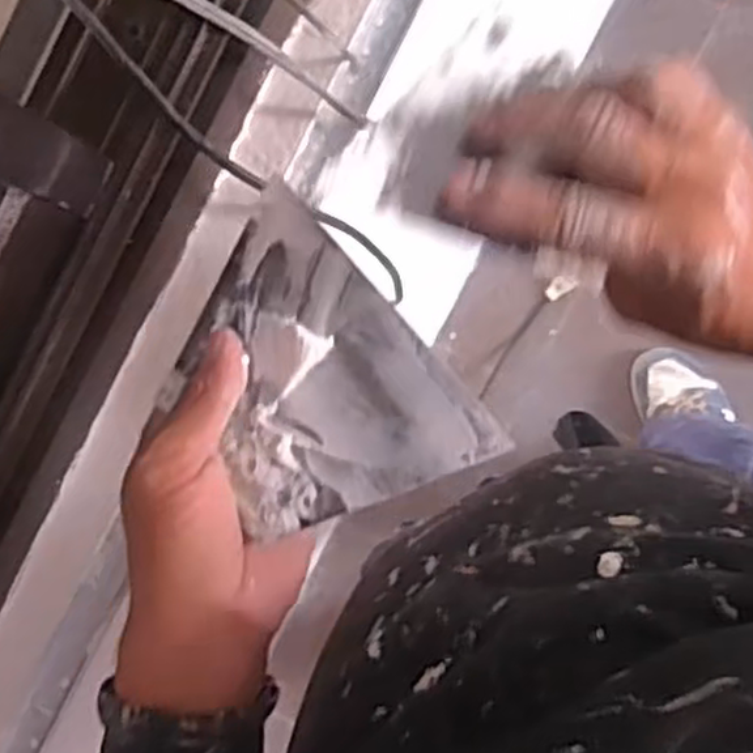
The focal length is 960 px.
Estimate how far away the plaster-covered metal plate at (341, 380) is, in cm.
38.0
